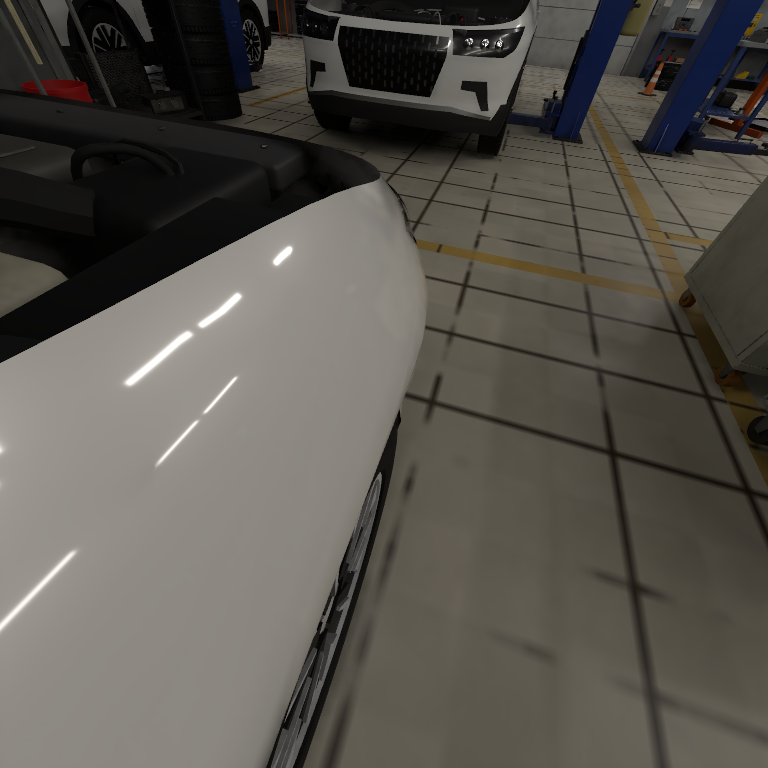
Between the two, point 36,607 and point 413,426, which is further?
point 413,426

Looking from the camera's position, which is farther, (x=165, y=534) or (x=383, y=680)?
(x=383, y=680)

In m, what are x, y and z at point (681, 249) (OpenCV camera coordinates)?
(1.915, -0.866, 2.138)

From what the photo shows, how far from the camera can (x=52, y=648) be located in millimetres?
86

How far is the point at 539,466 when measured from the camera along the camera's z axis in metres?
1.056

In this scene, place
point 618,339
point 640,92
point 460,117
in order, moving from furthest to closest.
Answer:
1. point 640,92
2. point 460,117
3. point 618,339

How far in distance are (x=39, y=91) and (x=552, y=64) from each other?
456.48 inches

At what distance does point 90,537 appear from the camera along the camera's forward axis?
0.096 meters

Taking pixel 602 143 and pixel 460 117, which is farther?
pixel 602 143

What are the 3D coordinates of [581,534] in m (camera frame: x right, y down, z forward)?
(0.550, 0.419, 0.925)

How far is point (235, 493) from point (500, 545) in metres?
0.931

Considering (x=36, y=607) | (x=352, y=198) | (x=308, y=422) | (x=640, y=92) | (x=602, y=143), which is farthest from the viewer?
(x=640, y=92)

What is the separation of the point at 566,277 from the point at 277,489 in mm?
2073

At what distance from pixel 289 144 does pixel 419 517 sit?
0.995m

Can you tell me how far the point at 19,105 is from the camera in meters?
0.850

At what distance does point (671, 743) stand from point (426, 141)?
4.254 m

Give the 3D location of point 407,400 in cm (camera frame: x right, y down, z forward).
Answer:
(8.5, 5.9, 119.8)

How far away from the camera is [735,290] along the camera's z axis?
4.343ft

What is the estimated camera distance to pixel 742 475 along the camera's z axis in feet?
3.538

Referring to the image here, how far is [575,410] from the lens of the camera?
121.4cm

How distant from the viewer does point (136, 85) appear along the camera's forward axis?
3097 mm

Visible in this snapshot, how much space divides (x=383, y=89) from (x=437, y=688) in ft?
11.082

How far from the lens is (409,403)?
118.9cm
